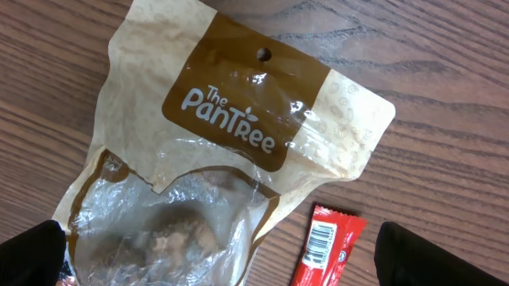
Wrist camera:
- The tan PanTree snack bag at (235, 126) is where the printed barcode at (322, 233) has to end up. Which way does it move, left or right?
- left
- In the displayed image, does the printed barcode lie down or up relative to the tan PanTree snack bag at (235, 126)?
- down
